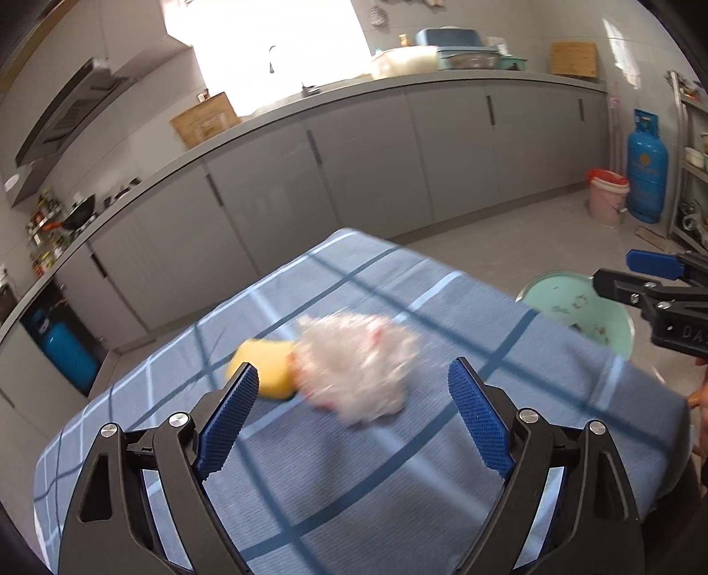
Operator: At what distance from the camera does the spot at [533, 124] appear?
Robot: 38.7 inches.
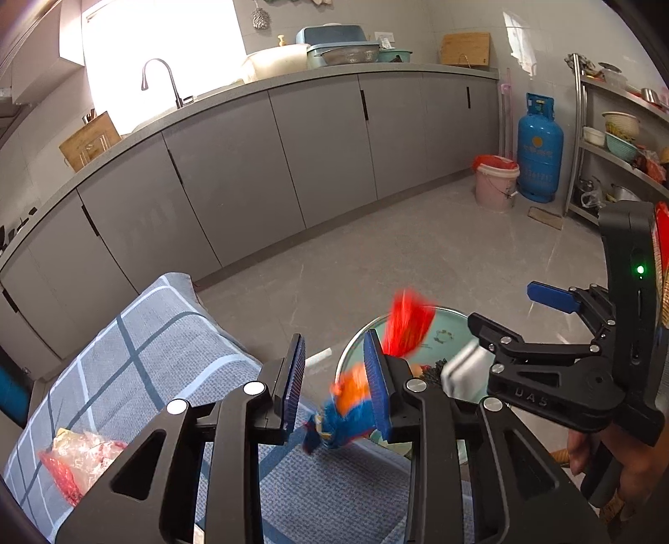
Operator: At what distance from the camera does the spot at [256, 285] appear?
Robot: 42.3 inches.
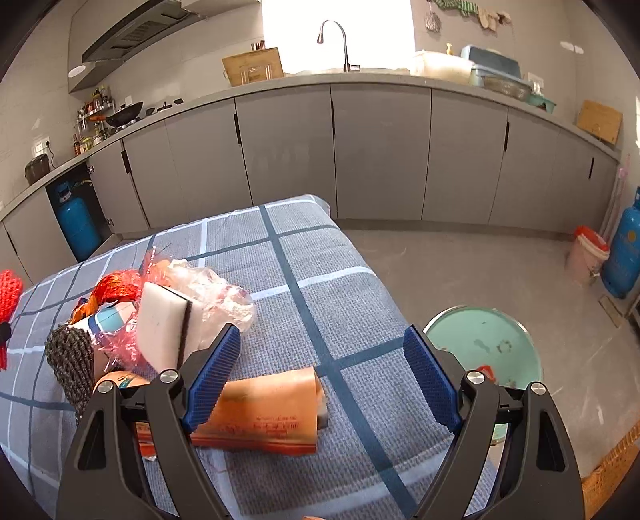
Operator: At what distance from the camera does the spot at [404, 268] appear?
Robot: 40.0 inches.
